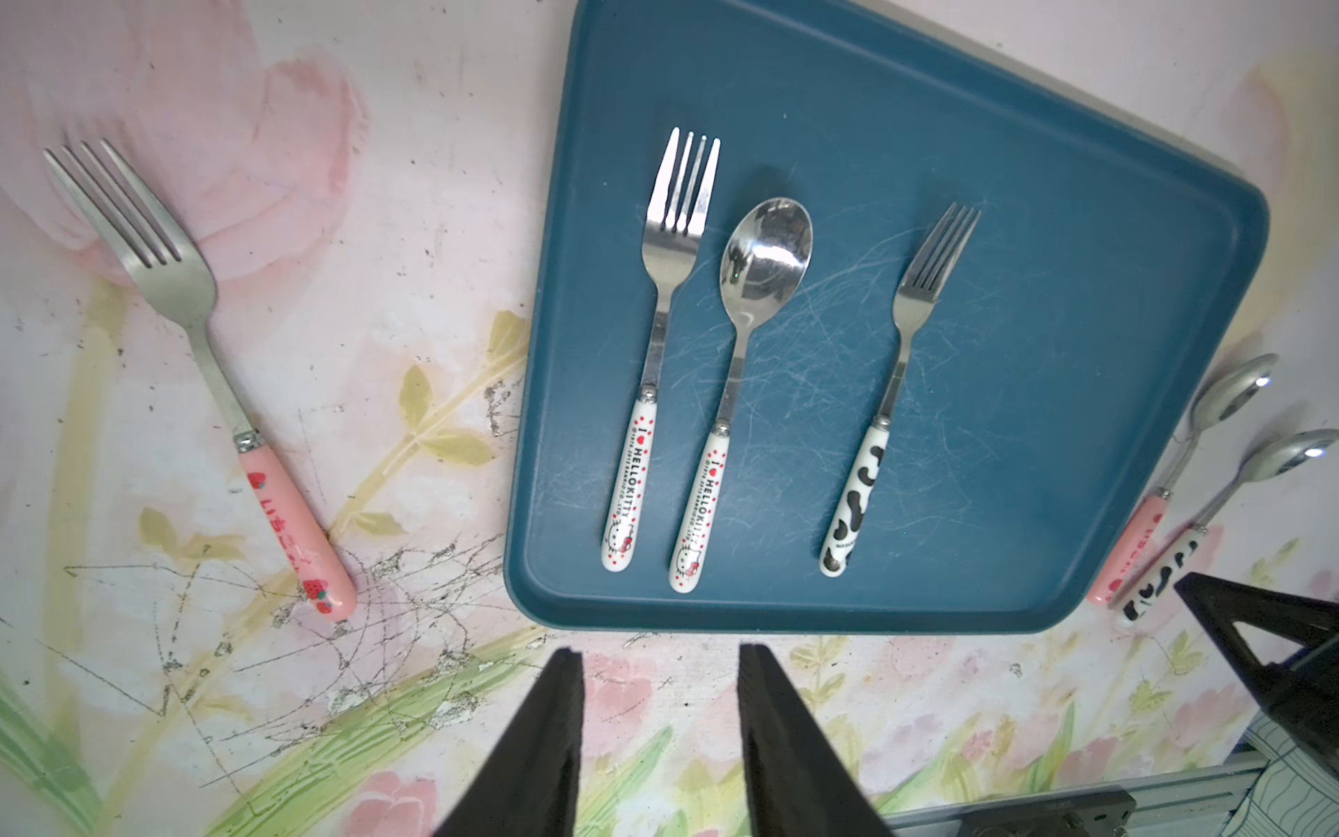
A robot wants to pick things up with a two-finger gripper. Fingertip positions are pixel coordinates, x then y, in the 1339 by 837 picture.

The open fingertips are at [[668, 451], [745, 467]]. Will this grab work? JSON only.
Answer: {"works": true}

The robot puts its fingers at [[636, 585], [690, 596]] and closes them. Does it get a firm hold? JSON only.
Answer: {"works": false, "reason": "slips"}

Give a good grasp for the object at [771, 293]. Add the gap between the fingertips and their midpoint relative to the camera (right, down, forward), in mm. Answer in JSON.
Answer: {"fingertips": [[690, 404], [750, 418]], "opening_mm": 31, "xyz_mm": [28, 1, 221]}

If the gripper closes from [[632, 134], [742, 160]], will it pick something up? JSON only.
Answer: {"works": false, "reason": "off_balance"}

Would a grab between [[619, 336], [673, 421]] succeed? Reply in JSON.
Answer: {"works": false, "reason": "slips"}

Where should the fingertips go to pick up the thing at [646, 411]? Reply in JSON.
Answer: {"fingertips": [[615, 369], [683, 381]]}

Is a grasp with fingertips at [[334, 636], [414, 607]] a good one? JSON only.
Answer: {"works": false, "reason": "misses"}

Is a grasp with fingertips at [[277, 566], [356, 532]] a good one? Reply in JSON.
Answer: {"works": true}

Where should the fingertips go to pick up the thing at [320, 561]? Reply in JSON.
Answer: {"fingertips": [[257, 527], [340, 504]]}

